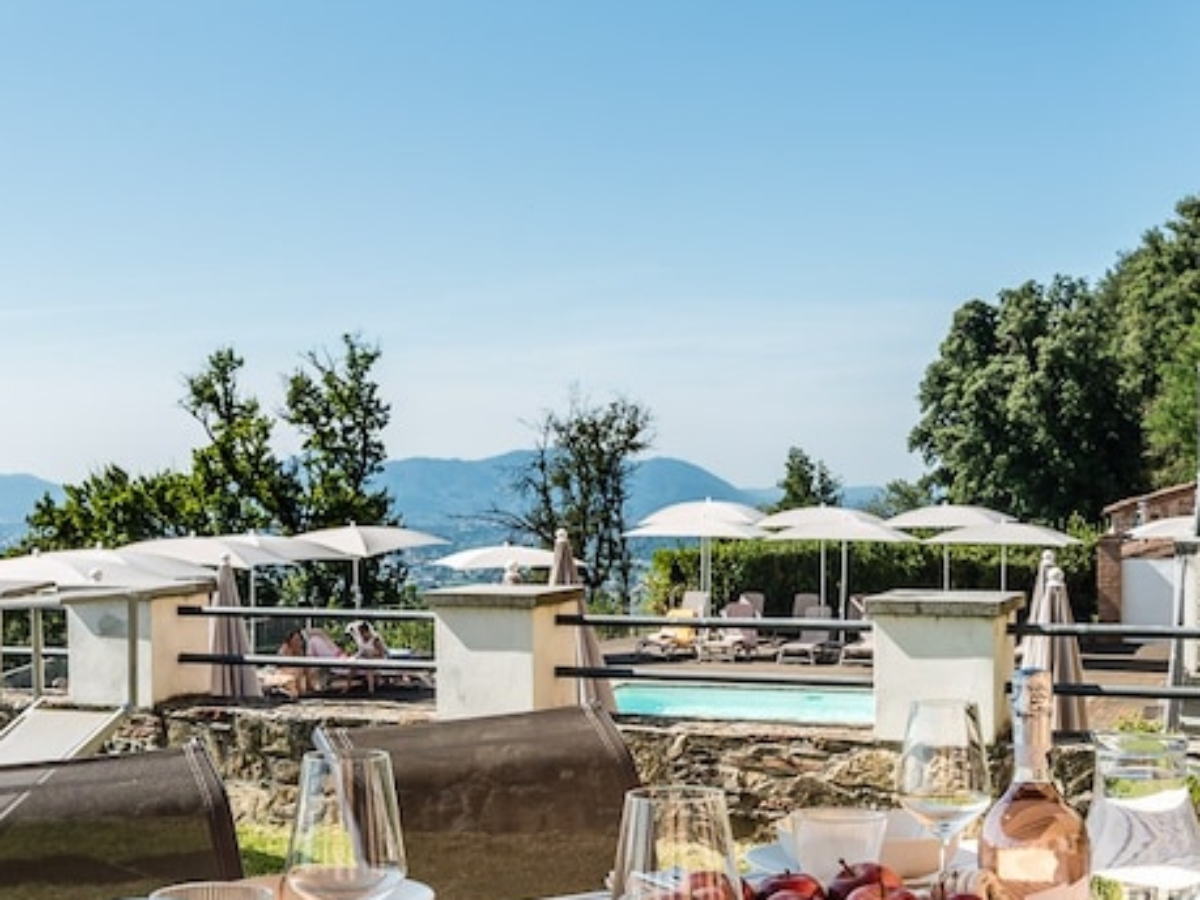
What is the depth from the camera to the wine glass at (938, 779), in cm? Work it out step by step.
Opposite edges: (944, 698), (944, 880)
Physical size parallel to the image plane ≈ 18.1 cm
Size in the image = 880 − 698 = 182 px
Focal length ≈ 1710 px
Distance = focal length × physical size / size in the image = 1710 × 18.1 / 182 = 170.1 cm
